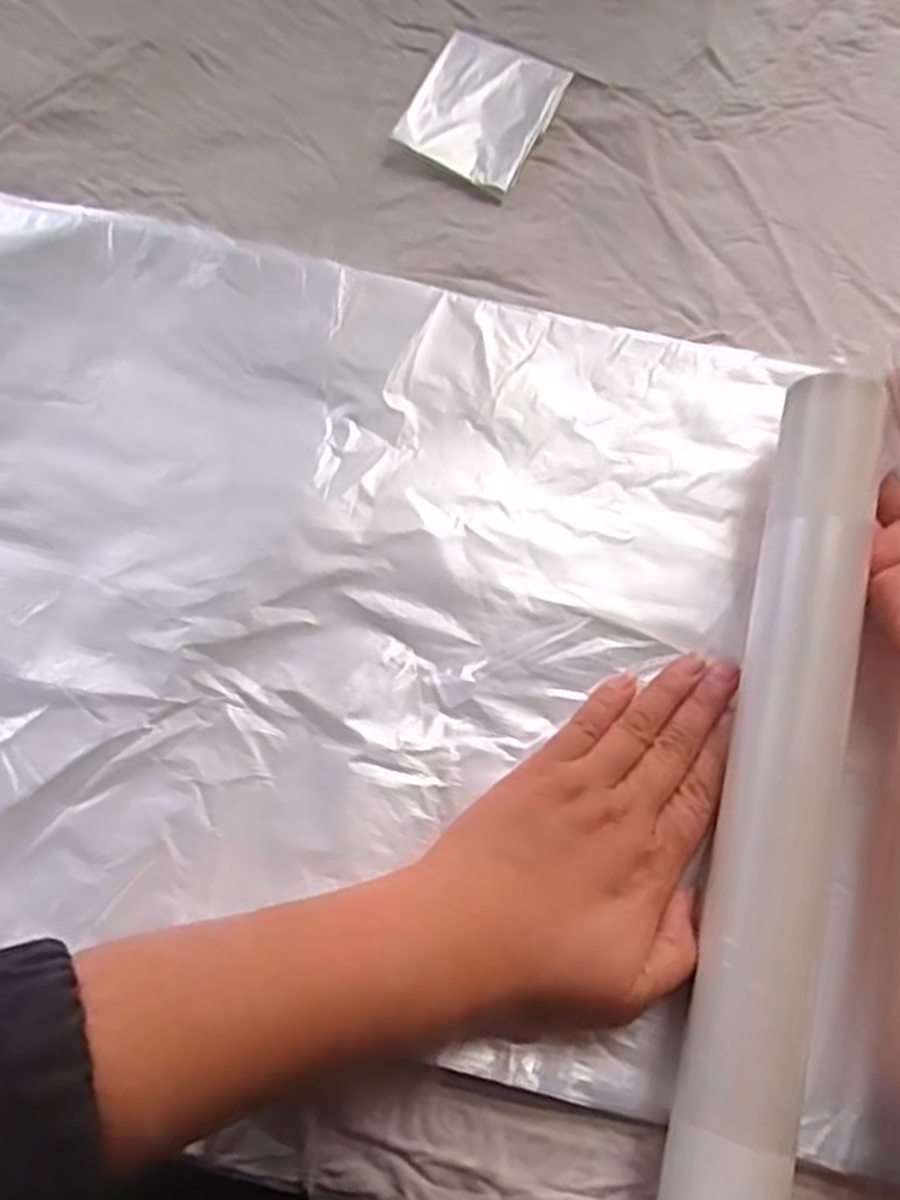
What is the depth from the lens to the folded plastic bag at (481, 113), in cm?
46.7
